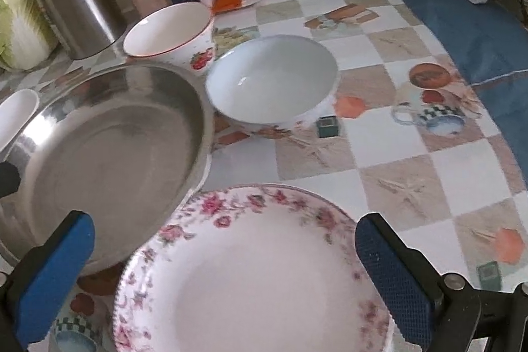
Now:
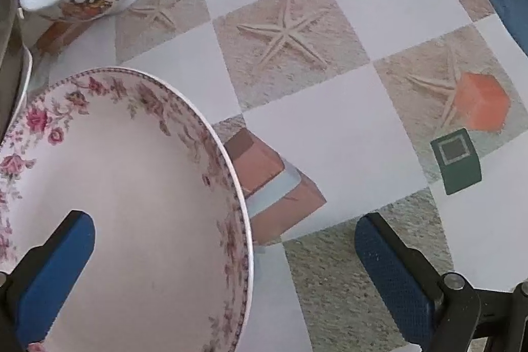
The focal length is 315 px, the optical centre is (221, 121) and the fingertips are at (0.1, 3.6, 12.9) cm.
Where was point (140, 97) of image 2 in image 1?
[317, 214]
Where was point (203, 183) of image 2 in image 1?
[353, 277]
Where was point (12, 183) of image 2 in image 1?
[165, 247]
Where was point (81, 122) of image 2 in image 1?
[251, 217]
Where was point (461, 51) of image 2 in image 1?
[502, 215]
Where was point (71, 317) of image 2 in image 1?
out of view
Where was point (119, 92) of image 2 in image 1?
[299, 207]
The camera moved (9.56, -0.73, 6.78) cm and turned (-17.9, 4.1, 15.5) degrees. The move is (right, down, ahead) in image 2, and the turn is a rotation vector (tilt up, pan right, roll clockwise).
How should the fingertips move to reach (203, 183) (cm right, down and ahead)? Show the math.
Match in image 1: (353, 277)
Lens distortion: too large to triangulate
Depth ≈ 13.0 cm
Right of the camera = (x − centre x) × depth / focal length = (203 − 221) × 13.0 / 315 = -0.7 cm
Down from the camera = (y − centre y) × depth / focal length = (183 − 121) × 13.0 / 315 = 2.6 cm
Offset = (right, down, depth) − fingertips = (-0.7, 2.6, 13.0) − (0.1, 3.6, 12.9) = (-0.8, -1.0, 0.1) cm
Would the fingertips close on that exact spot? yes
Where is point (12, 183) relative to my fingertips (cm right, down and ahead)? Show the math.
Match in image 1: (165, 247)
Lens distortion: too large to triangulate
Depth ≈ 16.7 cm
Right of the camera ≈ -13.5 cm
Down from the camera ≈ 4.0 cm
Offset = (right, down, depth) − fingertips = (-13.5, 4.0, 16.7) − (0.1, 3.6, 12.9) = (-13.6, 0.4, 3.8) cm
Would the fingertips close on that exact spot? no
